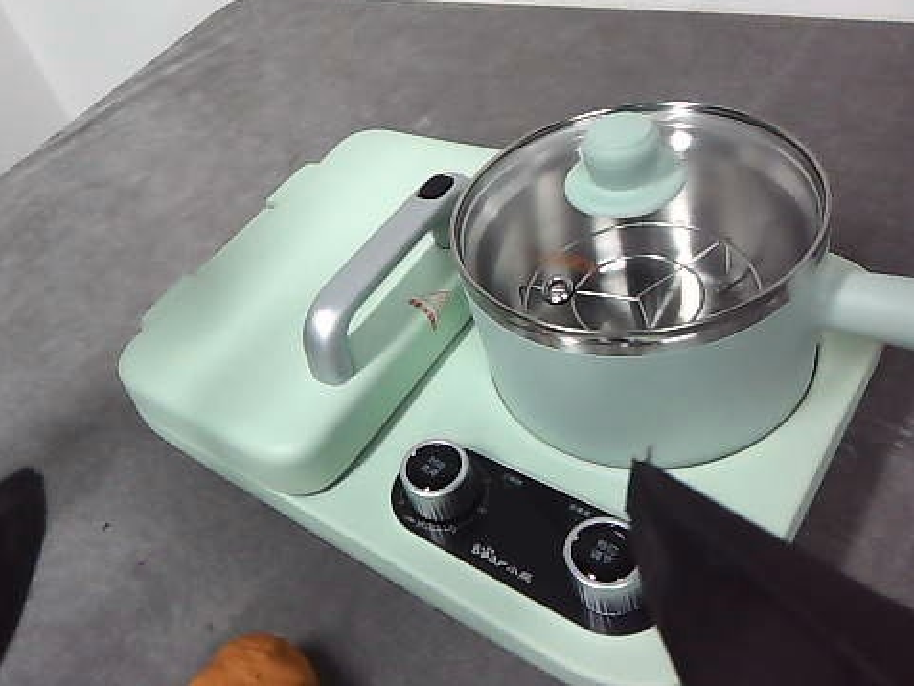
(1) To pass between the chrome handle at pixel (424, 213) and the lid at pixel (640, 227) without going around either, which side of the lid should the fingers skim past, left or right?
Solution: left
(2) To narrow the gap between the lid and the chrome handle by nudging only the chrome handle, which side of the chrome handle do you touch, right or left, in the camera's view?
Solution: left
